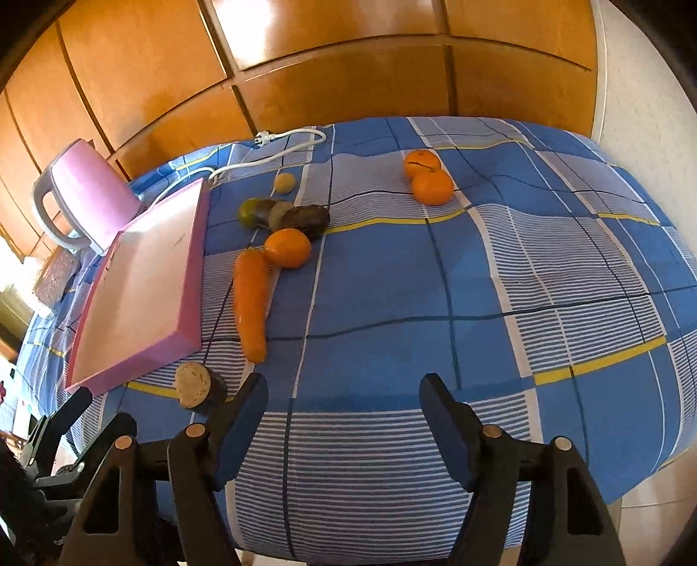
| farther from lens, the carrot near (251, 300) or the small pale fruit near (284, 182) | small pale fruit |
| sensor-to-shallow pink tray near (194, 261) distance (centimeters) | 22.6 |
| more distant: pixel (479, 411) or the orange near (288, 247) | orange near (288, 247) |
